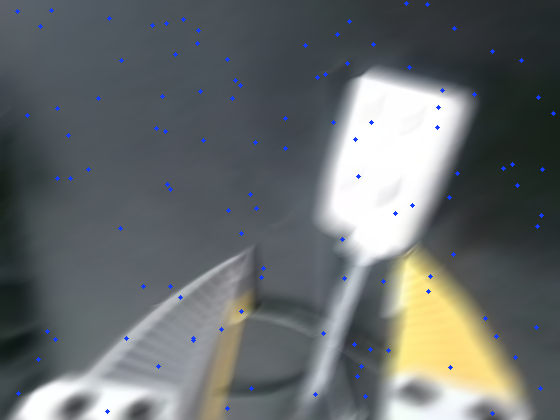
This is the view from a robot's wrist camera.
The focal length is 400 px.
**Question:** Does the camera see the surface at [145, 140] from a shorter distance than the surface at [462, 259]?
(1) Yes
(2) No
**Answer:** (2)

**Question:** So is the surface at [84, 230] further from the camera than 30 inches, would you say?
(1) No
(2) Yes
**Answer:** (1)

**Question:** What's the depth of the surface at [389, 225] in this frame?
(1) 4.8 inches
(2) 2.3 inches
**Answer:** (1)

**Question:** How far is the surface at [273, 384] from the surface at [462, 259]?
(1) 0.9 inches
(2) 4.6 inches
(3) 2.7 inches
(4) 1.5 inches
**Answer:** (2)

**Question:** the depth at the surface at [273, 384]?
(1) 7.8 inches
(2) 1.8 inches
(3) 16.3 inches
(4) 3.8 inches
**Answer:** (1)

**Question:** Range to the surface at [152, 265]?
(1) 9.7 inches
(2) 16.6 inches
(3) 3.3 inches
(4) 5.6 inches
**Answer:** (1)

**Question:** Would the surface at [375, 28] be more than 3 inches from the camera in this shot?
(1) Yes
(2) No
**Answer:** (1)

